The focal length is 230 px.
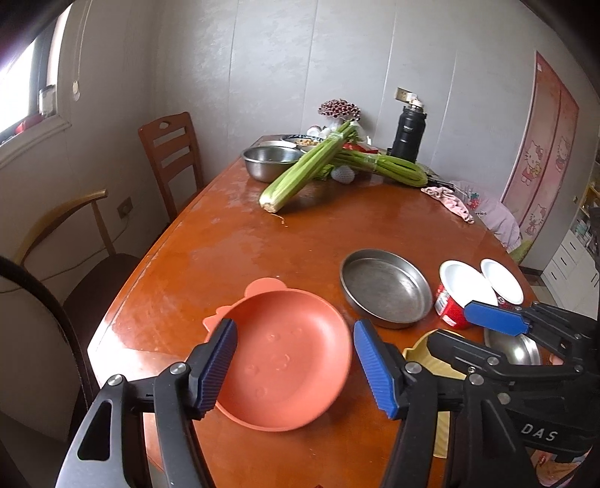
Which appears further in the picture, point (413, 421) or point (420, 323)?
point (420, 323)

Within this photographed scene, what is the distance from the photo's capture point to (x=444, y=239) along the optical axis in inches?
17.57

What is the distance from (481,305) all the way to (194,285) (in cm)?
31.8

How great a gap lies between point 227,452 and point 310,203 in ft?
1.50

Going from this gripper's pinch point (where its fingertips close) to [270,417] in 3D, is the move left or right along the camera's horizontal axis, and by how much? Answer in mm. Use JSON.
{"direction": "left", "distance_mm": 23}

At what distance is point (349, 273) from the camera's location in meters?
0.32

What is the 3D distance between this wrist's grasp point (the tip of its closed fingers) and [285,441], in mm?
127

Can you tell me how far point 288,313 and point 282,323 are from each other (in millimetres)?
14

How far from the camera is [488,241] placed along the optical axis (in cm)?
49.0

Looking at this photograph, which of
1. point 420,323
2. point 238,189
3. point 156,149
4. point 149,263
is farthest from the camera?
point 156,149

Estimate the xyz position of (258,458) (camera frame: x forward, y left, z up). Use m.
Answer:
(0.144, 0.034, -0.169)

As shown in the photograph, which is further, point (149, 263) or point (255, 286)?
point (149, 263)

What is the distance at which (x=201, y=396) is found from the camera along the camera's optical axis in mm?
65

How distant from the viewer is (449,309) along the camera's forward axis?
25.7cm

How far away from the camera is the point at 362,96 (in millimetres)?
911

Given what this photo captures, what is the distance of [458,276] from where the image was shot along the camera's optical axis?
11.74 inches

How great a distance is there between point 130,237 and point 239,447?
4.072 feet

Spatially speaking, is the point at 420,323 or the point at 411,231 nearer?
the point at 420,323

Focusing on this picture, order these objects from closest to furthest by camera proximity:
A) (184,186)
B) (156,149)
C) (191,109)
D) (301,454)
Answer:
(301,454) → (156,149) → (191,109) → (184,186)

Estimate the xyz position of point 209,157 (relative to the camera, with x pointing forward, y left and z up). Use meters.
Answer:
(1.153, 0.502, 0.604)

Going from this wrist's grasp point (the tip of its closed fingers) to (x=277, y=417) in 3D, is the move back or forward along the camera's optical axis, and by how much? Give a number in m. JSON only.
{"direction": "forward", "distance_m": 0.036}

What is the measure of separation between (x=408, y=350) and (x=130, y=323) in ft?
1.06

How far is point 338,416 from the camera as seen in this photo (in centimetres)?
18.0

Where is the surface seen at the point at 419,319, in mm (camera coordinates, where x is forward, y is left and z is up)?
(249, -150, -69)

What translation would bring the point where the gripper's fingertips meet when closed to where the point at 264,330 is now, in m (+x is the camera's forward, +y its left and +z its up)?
(0.113, 0.036, -0.040)

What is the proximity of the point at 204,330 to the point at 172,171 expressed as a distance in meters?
0.99

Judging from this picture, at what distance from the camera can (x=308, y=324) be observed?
0.25m
